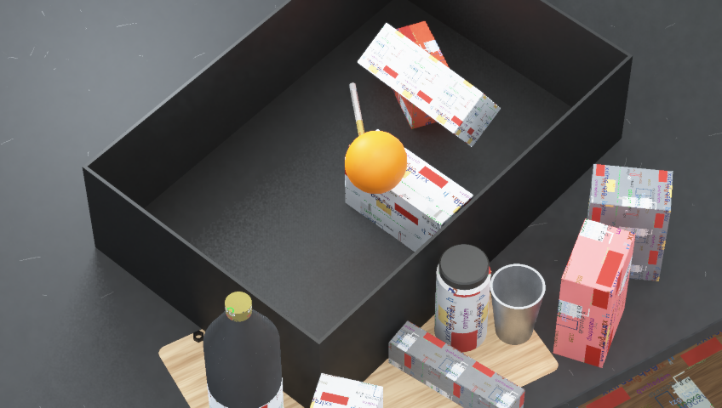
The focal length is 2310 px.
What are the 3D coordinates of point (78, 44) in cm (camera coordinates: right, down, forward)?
(-39.4, -22.3, 322.4)

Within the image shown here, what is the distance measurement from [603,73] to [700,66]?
212 millimetres

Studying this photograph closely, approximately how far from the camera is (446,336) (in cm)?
288.4

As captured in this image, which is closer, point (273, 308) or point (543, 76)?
point (273, 308)

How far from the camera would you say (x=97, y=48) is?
321.9cm

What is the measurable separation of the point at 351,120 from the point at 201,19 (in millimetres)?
282

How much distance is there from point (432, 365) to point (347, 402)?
0.17 metres

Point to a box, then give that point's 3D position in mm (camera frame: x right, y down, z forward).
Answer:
(429, 84), at (88, -153, 2964)

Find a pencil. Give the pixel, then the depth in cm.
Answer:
[357, 109], 313.6 cm

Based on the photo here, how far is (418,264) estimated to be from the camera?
2813 mm

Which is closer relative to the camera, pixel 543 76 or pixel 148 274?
pixel 148 274

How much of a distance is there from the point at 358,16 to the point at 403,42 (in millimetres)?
245

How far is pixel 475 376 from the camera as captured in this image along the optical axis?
111.37 inches

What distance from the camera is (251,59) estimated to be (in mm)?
3048

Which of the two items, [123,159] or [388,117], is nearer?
[123,159]

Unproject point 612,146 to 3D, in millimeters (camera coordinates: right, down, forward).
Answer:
(339, -77, 3108)

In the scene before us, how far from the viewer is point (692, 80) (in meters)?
3.18

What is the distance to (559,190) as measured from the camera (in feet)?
9.99

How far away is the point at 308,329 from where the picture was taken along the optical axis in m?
2.93
